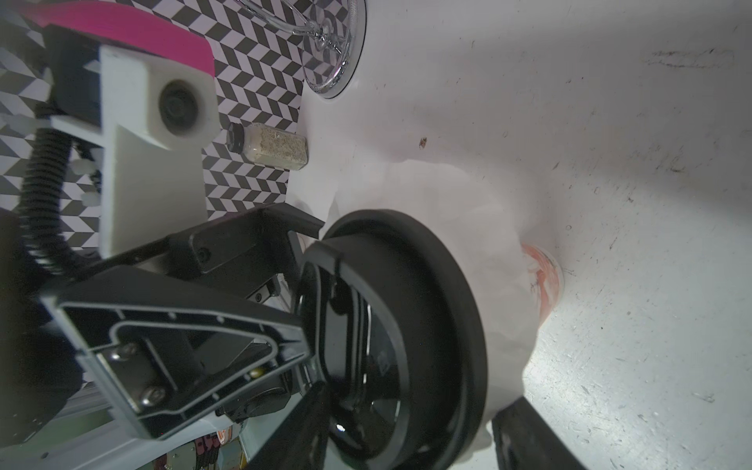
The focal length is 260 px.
The black lid @ <236, 132> is located 43.4 centimetres from the end effector's fingertips.
